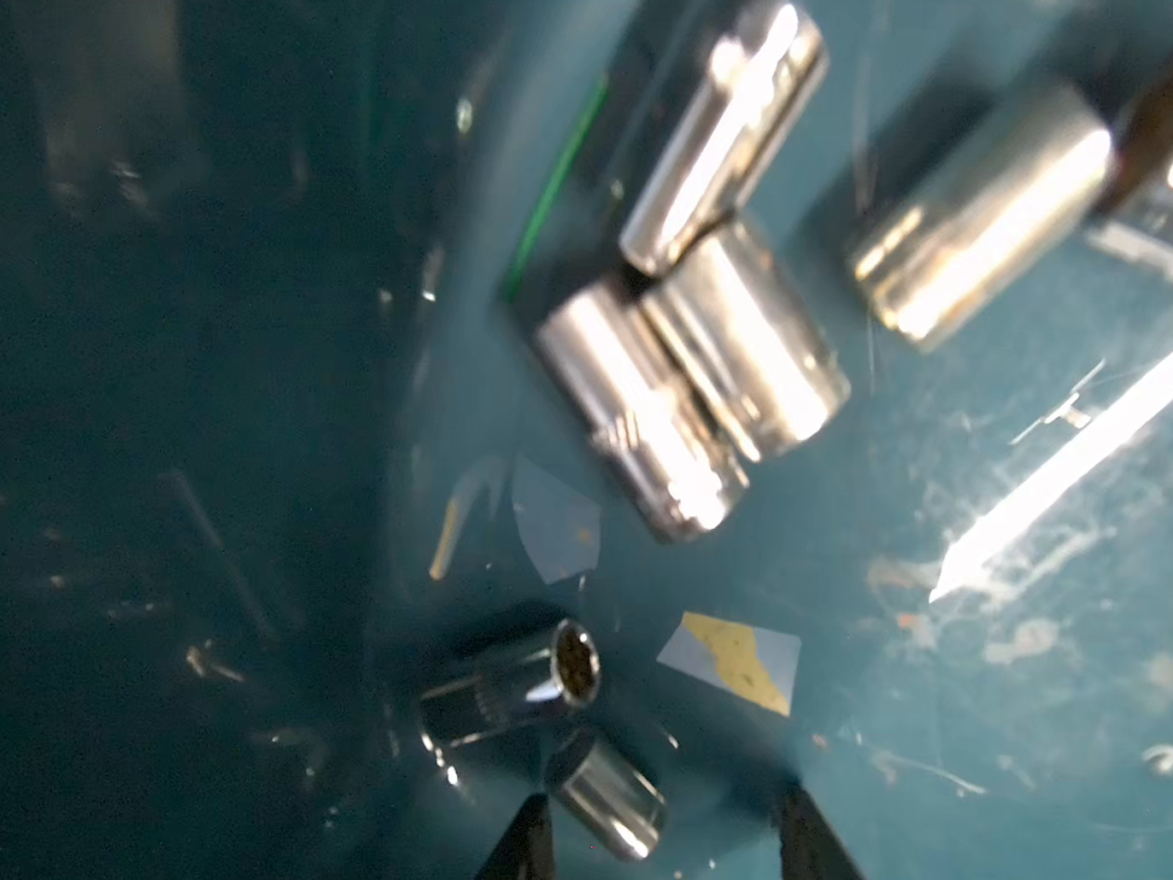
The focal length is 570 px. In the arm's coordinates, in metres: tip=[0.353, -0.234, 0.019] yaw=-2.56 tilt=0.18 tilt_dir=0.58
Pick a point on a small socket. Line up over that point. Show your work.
Small socket: at (606, 794)
Spot straight below the gripper: (670, 777)
Gap right in the image: about -0.009 m
Gap up in the image: about 0.005 m, ignoring height (the point only appears below the landing spot because of the viewpoint)
Image right, in the arm's axes = (cos(yaw), sin(yaw)) = (cos(-2.56), sin(-2.56)) = (-0.836, -0.549)
Image up, in the arm's axes = (-sin(yaw), cos(yaw)) = (0.549, -0.836)
Move = gap right * image right + gap up * image up = -0.009 * (-0.836, -0.549) + 0.005 * (0.549, -0.836) = (0.010, 0.001) m
Target = tip + move = (0.353, -0.234) + (0.010, 0.001) = (0.363, -0.233) m
Distance to move = sqrt(0.010^2 + 0.001^2) = 0.010 m
Lined up already (within 0.02 m)? 0.010 < 0.02, so yes
